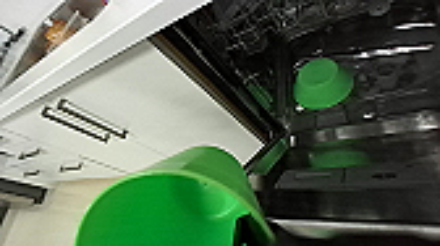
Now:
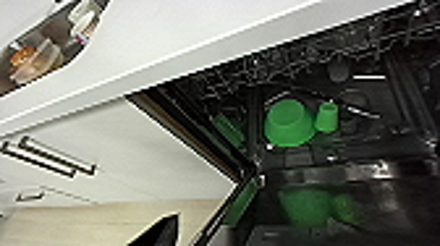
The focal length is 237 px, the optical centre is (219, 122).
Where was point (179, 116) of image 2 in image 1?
[203, 66]
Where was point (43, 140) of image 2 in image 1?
[79, 103]
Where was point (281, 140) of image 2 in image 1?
[312, 101]
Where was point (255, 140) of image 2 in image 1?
[284, 103]
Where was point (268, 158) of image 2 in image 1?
[297, 120]
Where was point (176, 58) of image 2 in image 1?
out of view
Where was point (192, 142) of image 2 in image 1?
[219, 97]
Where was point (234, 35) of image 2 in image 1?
out of view
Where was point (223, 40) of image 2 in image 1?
out of view
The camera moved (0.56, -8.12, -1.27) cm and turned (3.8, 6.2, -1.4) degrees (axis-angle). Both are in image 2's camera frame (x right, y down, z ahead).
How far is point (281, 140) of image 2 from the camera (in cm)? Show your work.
Same point in image 1: (312, 101)
Lens distortion: small
Without the rotation = (312, 101) rotated by (-3.8, -6.2, 1.4) degrees = (284, 119)
Parallax in y = 119 − 140 = -21 px
Pixels from centre = 119 − 122 = -3 px
Depth = (focal length × move down − pixels from centre × move ahead) ÷ parallax = (237 × (-8.12) − (-3) × (-1.27)) ÷ (-21) = (-1924.44 − 3.81) ÷ (-21) = -1928.25 ÷ (-21) = 91.8 cm
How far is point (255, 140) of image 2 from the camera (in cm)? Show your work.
Same point in image 1: (284, 103)
Lens distortion: small
Without the rotation = (284, 103) rotated by (-3.8, -6.2, 1.4) degrees = (257, 120)
Parallax in y = 120 − 140 = -20 px
Pixels from centre = 120 − 122 = -2 px
Depth = (focal length × move down − pixels from centre × move ahead) ÷ parallax = (237 × (-8.12) − (-2) × (-1.27)) ÷ (-20) = (-1924.44 − 2.54) ÷ (-20) = -1926.98 ÷ (-20) = 96.3 cm
